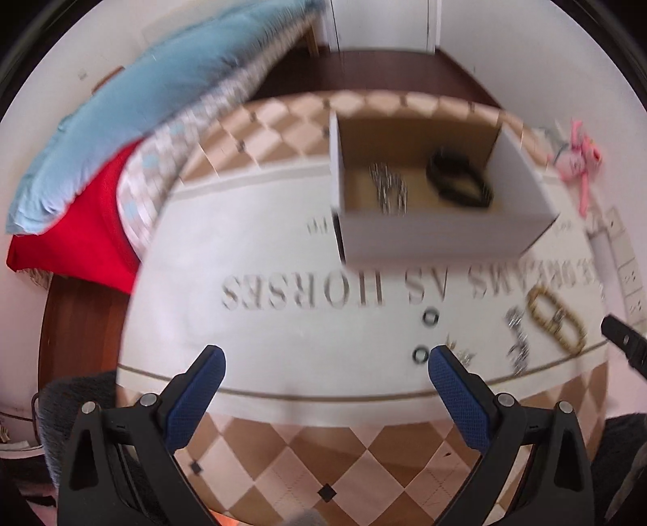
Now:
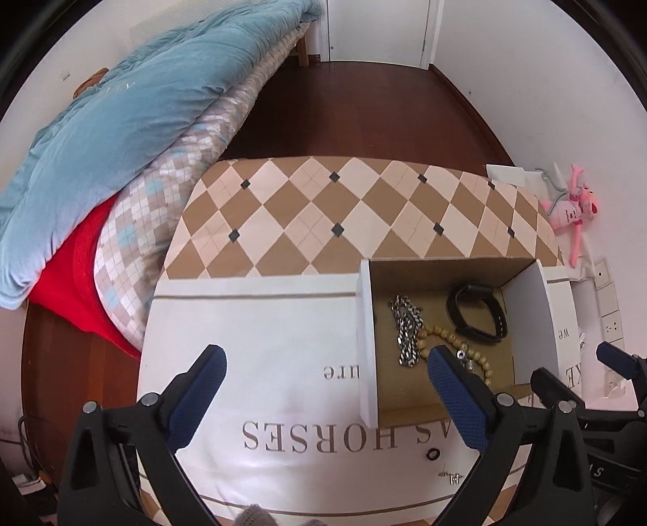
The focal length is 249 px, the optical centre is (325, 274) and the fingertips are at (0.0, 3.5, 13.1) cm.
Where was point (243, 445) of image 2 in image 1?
[222, 305]
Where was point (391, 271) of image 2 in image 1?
[363, 136]
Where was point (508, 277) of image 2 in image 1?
[486, 152]
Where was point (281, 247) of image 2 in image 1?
[277, 146]
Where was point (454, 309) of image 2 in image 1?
[432, 171]
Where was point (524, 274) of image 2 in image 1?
[497, 144]
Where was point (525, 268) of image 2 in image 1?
[496, 137]
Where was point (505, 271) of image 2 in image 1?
[476, 139]
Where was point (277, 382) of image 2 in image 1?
[261, 240]
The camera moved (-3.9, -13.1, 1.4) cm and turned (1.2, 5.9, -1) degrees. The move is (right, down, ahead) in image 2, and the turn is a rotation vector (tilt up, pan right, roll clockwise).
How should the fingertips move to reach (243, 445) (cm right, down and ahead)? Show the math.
Match in image 1: (222, 305)
Lens distortion: too large to triangulate
Depth ≈ 18.4 cm
Right of the camera ≈ -7.7 cm
Down from the camera ≈ 16.0 cm
Offset = (right, down, depth) − fingertips = (-7.7, 16.0, 18.4) − (0.0, 3.5, 13.1) = (-7.7, 12.5, 5.3) cm
If I closed now, would that point be between the fingertips? no
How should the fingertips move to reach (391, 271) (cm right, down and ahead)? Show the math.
Match in image 1: (363, 136)
Lens distortion: too large to triangulate
Depth ≈ 19.4 cm
Right of the camera ≈ 5.3 cm
Down from the camera ≈ -0.3 cm
Offset = (right, down, depth) − fingertips = (5.3, -0.3, 19.4) − (0.0, 3.5, 13.1) = (5.3, -3.8, 6.3) cm
If I closed now, would that point be between the fingertips? no
